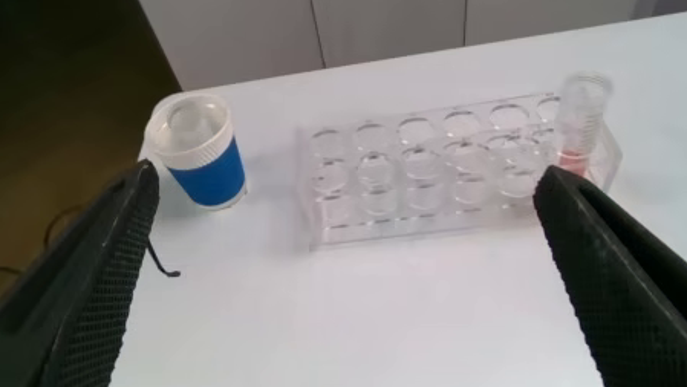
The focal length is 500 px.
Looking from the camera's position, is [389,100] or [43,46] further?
[43,46]

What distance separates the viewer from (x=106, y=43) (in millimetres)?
2175

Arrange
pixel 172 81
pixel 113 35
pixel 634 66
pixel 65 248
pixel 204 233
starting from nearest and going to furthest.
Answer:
pixel 65 248, pixel 204 233, pixel 634 66, pixel 172 81, pixel 113 35

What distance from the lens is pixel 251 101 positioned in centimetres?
56.9

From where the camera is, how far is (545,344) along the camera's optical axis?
1.176 feet

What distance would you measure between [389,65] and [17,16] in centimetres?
273.7

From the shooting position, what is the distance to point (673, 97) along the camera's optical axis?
1.590 feet

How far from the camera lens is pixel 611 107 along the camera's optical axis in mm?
487

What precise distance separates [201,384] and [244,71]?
1.091 meters

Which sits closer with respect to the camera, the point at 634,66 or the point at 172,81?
the point at 634,66

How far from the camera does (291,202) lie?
46.7cm

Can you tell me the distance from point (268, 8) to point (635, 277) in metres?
1.279

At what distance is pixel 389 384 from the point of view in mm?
354

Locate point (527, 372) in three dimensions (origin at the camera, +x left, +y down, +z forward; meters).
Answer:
(-0.125, 0.122, 0.348)

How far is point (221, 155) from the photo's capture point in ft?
1.385

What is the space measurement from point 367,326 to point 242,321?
0.335 feet

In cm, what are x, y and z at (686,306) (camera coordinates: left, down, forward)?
(-5.7, 1.9, 8.7)

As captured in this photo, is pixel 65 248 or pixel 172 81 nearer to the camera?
pixel 65 248

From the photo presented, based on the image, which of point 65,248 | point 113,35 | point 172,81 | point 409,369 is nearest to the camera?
point 65,248

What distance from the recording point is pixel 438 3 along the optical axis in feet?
4.307

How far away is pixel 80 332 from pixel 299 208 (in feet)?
1.265

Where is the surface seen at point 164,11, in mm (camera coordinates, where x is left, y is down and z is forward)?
(429, -437, 1151)

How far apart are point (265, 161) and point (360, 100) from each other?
125 mm
